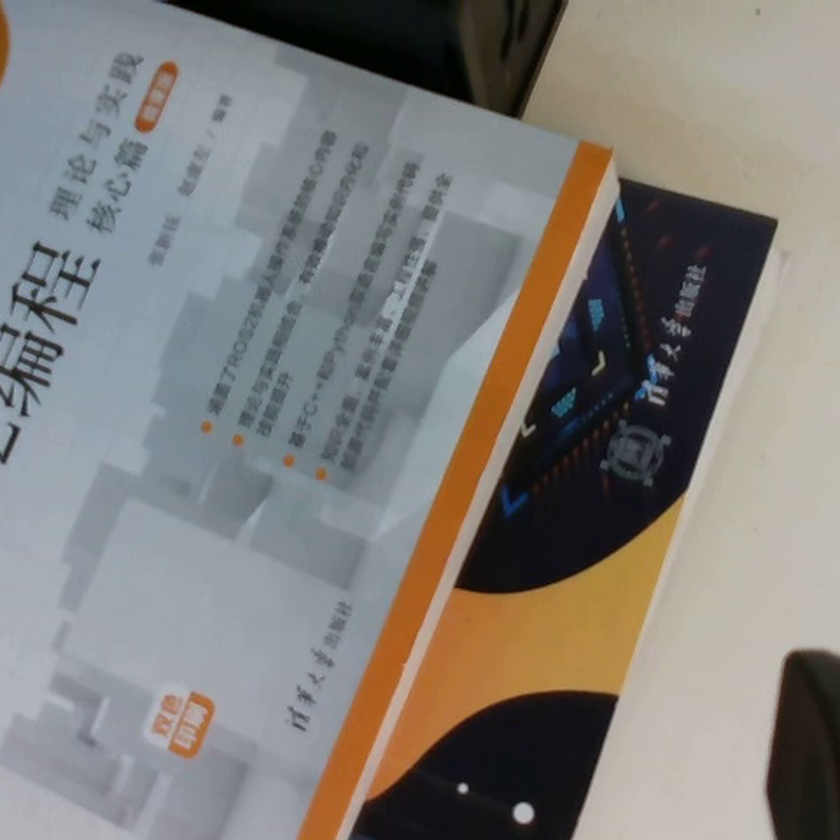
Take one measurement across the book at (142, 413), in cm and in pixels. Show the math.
Actual size ≈ 18.4 cm
Edge pixels: (23, 777), (265, 41)
Size in pixels = sqrt((265 - 23)^2 + (777 - 41)^2) = 775 px
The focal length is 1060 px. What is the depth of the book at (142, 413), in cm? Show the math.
Distance = focal length * actual size / size in pixels = 1060 * 18.4 / 775 = 25.2 cm
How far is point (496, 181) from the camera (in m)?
0.249
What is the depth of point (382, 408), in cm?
24.5
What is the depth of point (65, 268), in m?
0.260
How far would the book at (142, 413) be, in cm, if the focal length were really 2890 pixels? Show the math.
Distance = focal length * actual size / size in pixels = 2890 * 18.4 / 775 = 68.6 cm
